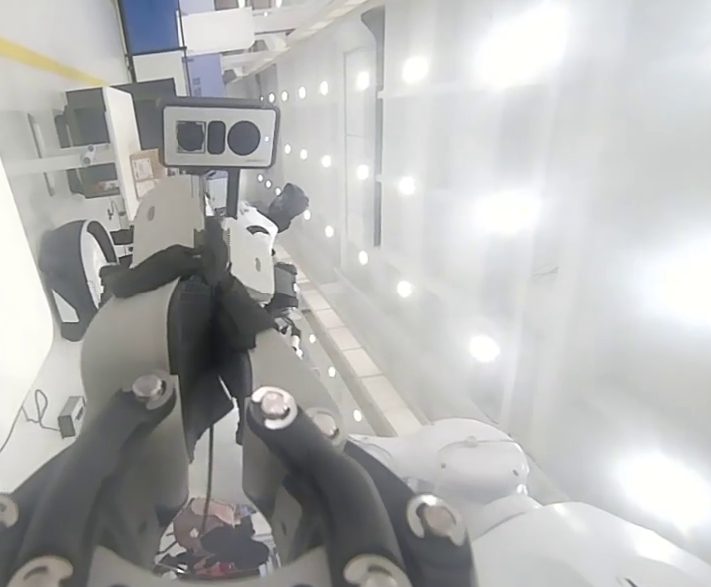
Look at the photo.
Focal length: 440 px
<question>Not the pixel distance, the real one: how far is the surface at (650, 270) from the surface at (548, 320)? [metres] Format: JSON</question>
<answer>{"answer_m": 0.91}</answer>
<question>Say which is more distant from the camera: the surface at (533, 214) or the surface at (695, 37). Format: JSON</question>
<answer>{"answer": "surface at (533, 214)"}</answer>
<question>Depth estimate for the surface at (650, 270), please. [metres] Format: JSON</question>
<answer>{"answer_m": 4.27}</answer>
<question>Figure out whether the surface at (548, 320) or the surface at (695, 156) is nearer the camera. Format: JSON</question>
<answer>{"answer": "surface at (695, 156)"}</answer>
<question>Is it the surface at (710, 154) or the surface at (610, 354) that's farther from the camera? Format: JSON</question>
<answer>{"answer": "surface at (610, 354)"}</answer>
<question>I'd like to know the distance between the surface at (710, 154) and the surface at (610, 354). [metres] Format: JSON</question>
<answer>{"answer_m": 1.63}</answer>
